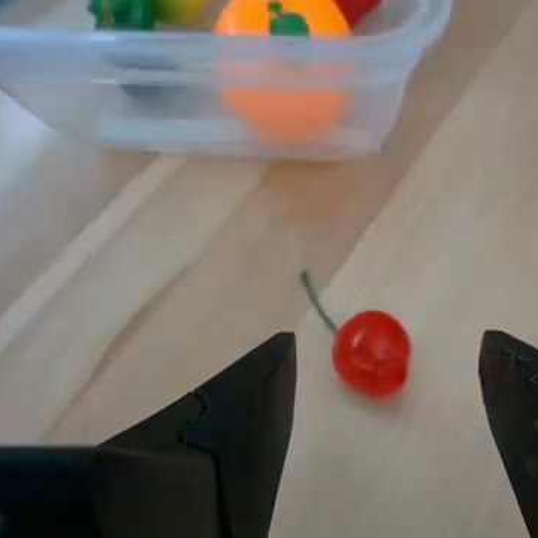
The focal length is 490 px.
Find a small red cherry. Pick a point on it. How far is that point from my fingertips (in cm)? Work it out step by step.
Where the fingertips would meet: at (379, 358), depth ≈ 11.0 cm
Small red cherry: at (371, 354), depth ≈ 13.7 cm
Forward = object depth - fingertip depth = 13.7 - 11.0 = 2.7 cm
Right of the fingertips ≈ 0.0 cm
Down from the fingertips ≈ 0.4 cm
Total distance = √(forward² + right² + down²) = √(2.7² + 0.0² + 0.4²) = 2.7 cm
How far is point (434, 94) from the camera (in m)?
0.206
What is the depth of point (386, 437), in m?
0.146
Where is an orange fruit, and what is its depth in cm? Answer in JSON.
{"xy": [283, 67], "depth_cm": 12.6}
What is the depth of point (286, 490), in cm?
14.0
